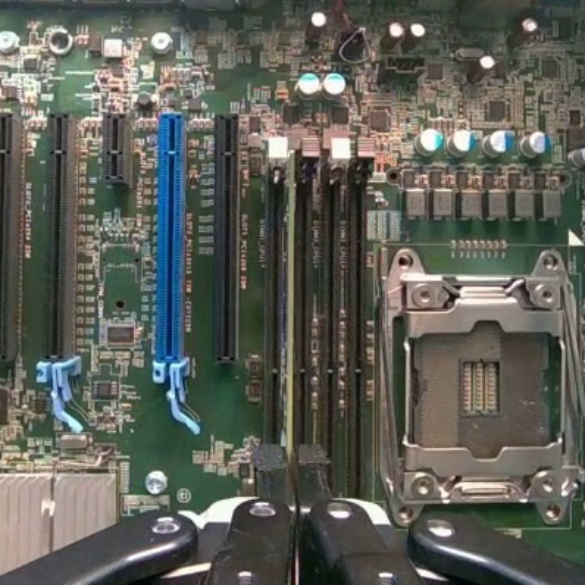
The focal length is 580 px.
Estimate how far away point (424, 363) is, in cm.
21.5
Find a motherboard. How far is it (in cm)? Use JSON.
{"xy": [110, 306], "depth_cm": 21.6}
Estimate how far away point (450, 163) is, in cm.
22.1
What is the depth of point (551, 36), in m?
0.224
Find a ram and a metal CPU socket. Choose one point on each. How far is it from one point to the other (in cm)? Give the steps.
Ram: at (290, 306), depth ~ 21.2 cm
Metal CPU socket: at (476, 378), depth ~ 21.6 cm
Gap across the image ~ 7.5 cm
Depth gap = 21.6 - 21.2 = 0.4 cm
Distance = sqrt(gap across the image**2 + depth gap**2) = sqrt(7.5**2 + 0.4**2) = 7.5 cm
